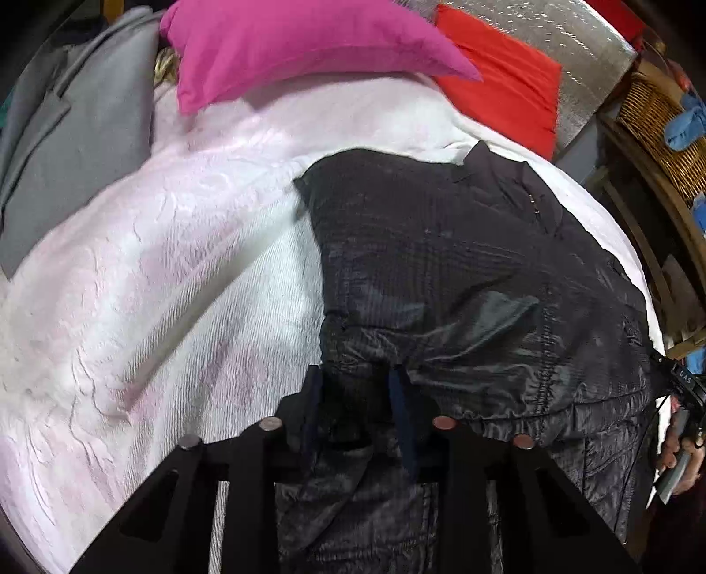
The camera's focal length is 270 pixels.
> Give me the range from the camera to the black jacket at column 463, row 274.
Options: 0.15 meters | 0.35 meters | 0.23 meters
0.15 meters
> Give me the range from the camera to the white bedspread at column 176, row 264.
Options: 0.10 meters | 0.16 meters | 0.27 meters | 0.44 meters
0.16 meters
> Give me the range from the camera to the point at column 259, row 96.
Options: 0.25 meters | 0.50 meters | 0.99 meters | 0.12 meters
0.25 meters
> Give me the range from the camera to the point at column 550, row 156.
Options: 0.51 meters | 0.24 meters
0.51 meters
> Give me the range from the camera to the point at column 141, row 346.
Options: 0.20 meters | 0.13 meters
0.13 meters
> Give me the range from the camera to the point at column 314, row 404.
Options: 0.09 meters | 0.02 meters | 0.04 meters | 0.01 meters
0.09 meters
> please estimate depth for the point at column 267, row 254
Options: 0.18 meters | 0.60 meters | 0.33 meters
0.18 meters
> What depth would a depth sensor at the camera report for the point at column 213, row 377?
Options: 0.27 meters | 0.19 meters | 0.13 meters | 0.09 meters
0.13 meters
